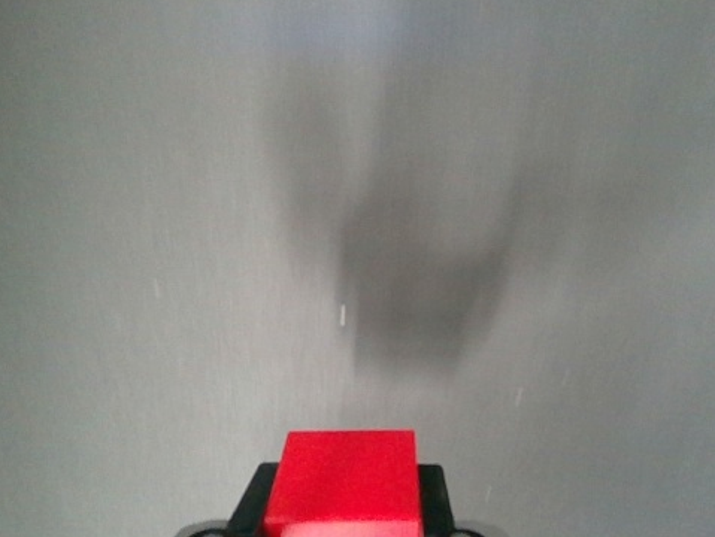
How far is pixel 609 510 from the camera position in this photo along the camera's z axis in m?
0.219

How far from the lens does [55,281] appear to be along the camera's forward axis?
202mm

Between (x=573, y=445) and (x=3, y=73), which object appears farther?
(x=573, y=445)

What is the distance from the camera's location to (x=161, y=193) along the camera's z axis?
191mm

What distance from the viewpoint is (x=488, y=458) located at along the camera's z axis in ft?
0.703

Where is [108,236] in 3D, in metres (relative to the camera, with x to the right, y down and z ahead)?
(-0.083, -0.011, 0.196)

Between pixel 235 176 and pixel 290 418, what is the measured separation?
90 mm

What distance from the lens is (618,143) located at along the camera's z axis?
0.585 ft

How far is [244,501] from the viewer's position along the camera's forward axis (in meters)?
0.137

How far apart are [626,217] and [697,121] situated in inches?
1.36

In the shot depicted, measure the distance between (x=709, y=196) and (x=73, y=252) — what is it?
0.210m

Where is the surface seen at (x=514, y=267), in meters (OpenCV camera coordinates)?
(0.052, 0.000, 0.192)

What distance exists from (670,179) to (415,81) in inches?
3.40

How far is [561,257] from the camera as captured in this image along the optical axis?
190 mm

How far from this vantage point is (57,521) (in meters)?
0.233

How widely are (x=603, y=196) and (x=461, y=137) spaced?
4.9cm

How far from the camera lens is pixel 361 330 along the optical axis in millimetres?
201

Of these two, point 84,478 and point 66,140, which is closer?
point 66,140

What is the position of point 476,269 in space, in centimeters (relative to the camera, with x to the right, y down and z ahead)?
(4.0, 0.0, 19.3)

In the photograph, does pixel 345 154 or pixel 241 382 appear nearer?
pixel 345 154

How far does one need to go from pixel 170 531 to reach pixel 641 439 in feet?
0.622
